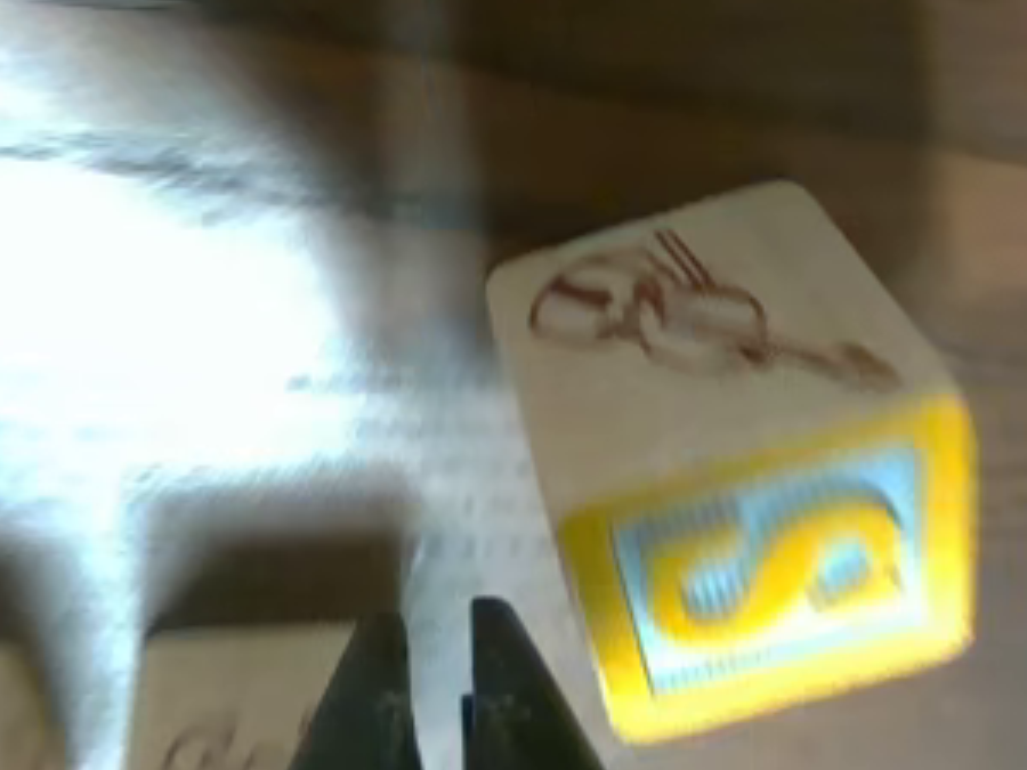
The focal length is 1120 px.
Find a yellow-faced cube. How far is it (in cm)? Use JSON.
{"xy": [744, 415], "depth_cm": 8.0}
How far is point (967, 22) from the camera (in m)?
0.092
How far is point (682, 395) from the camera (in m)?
0.083
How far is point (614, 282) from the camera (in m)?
0.095
